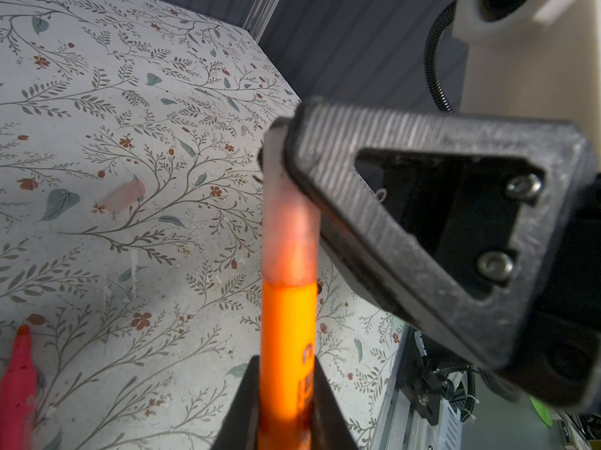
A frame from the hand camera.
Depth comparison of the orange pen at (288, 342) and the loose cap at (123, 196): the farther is the loose cap.
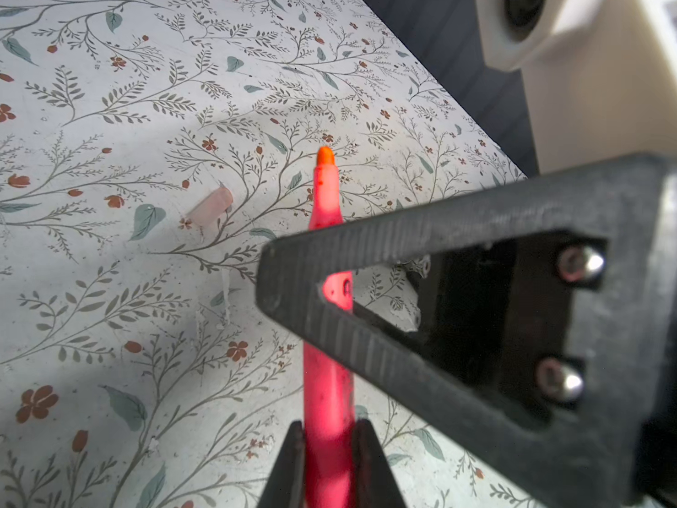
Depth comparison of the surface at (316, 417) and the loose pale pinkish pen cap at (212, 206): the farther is the loose pale pinkish pen cap at (212, 206).
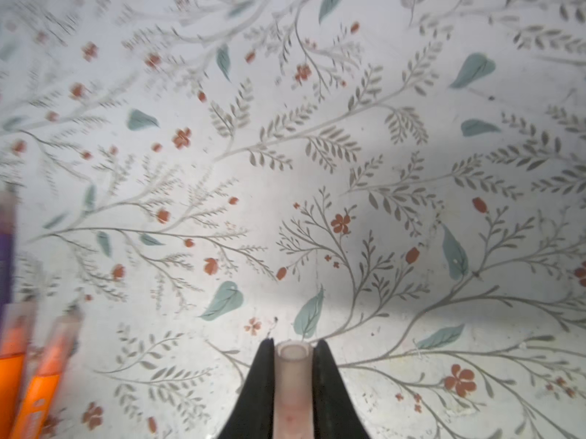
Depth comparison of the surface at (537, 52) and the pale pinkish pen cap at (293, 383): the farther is the surface at (537, 52).
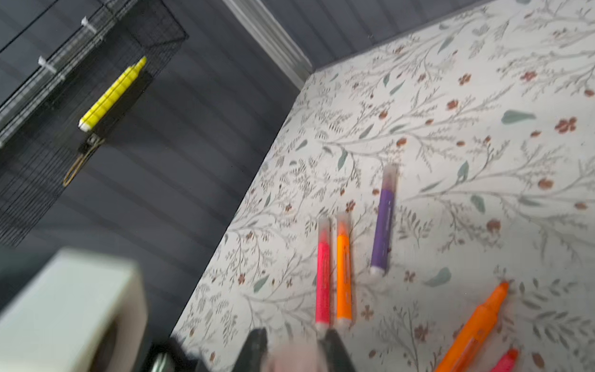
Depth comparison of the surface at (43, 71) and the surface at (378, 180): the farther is the surface at (43, 71).
